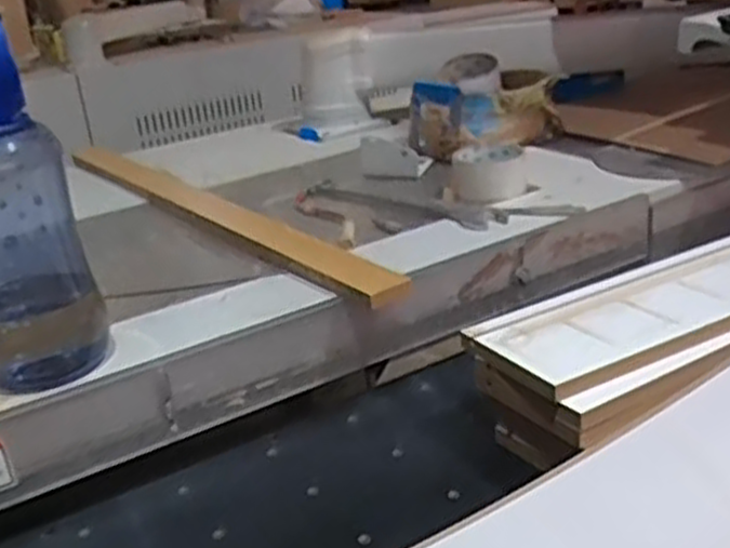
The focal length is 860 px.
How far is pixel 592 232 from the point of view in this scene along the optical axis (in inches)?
35.68

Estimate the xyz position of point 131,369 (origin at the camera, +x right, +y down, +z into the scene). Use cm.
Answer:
(-18.5, 7.5, 67.8)

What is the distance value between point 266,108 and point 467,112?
161.0 cm

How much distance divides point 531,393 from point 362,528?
6.38 inches

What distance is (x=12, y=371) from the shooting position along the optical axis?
654 mm

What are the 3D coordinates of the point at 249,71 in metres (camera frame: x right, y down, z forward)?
(-0.344, -0.600, 2.569)

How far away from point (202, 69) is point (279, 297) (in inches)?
76.12

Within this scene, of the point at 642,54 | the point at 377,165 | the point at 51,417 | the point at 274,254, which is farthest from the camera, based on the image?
the point at 642,54

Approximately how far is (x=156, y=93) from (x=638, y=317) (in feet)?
6.88

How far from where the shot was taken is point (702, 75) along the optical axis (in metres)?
1.29

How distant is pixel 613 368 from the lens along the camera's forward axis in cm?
65.6

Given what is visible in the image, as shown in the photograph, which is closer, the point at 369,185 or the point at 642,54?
the point at 369,185

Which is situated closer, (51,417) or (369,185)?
(51,417)

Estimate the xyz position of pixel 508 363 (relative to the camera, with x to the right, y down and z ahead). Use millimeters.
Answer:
(112, 70, 669)

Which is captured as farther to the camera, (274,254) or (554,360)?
(274,254)

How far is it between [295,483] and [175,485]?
101mm

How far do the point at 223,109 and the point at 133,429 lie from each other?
79.76 inches

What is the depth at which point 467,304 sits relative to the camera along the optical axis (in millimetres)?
847

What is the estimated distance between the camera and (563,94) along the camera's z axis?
1333 mm

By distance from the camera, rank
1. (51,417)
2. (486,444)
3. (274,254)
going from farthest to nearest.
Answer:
(274,254) → (486,444) → (51,417)

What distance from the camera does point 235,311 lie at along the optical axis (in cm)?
75.5

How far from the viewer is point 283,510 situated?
665 mm

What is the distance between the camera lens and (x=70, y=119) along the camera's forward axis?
95.11 inches
